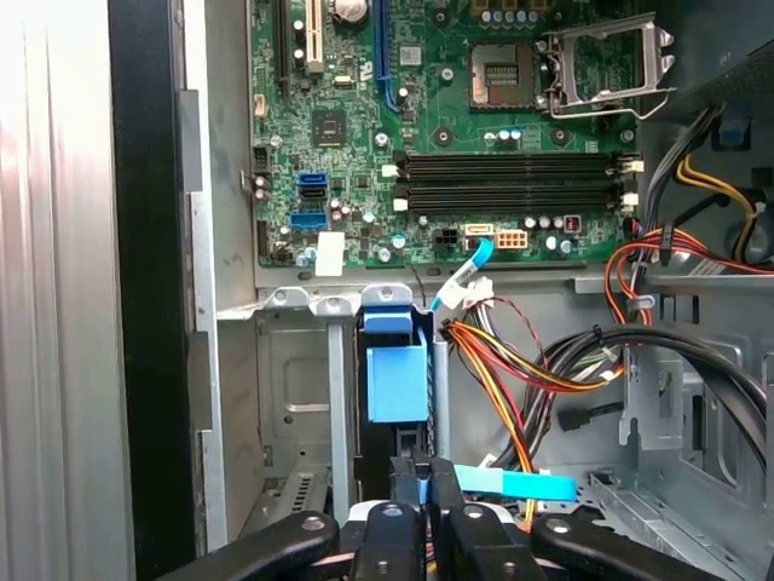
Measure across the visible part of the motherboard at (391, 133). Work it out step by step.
Actual span ≈ 24.1 cm
Edges: (254, 133), (635, 133)
Span in the image = 635 - 254 = 381 px
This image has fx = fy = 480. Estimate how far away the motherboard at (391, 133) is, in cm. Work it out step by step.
Depth = focal length × actual span / span in the image = 480 × 24.1 / 381 = 30.4 cm
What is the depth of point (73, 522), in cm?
32.3
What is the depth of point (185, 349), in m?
0.148
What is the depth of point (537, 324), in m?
0.320
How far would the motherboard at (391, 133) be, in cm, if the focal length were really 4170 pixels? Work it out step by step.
Depth = focal length × actual span / span in the image = 4170 × 24.1 / 381 = 263.8 cm
